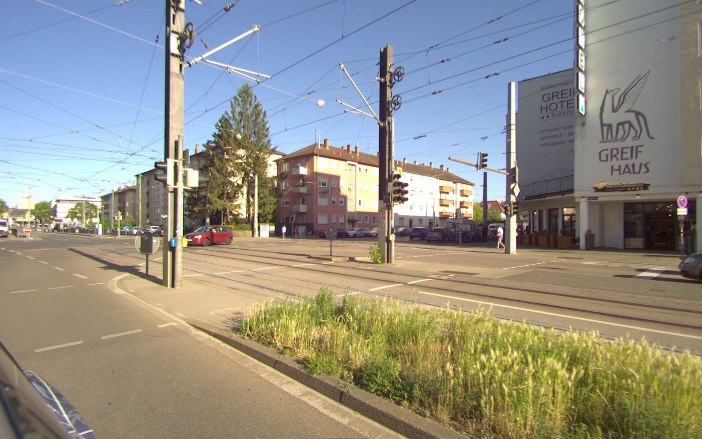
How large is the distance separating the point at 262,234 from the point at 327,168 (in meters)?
15.1

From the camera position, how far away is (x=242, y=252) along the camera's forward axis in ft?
69.6

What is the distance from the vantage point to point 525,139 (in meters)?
36.5

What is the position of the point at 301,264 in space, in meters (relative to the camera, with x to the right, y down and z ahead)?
(-1.74, 1.76, 14.26)

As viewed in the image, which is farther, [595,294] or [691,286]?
[691,286]

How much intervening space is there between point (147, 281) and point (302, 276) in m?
4.12

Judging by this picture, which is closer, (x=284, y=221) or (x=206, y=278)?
(x=206, y=278)

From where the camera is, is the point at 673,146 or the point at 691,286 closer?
the point at 691,286

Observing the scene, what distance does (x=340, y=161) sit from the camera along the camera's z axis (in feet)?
191

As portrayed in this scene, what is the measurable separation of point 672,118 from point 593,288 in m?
17.8

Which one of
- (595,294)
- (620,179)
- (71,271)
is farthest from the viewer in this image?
(620,179)

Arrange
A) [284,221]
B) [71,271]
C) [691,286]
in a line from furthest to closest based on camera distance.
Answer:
[284,221] > [71,271] > [691,286]

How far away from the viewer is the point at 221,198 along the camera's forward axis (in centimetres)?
5564

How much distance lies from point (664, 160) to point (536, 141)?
16193mm

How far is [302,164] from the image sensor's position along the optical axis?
184ft

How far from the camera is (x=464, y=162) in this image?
60.4 ft

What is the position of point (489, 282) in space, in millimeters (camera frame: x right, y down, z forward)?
(3811, 1672, 9686)

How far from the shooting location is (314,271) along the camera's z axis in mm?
12093

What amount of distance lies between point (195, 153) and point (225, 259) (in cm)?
6920

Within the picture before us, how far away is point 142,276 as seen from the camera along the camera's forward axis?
407 inches

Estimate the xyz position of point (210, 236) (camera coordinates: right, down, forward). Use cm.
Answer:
(-966, 128, 2617)

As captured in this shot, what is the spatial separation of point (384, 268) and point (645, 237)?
20291 millimetres

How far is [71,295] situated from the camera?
776 cm
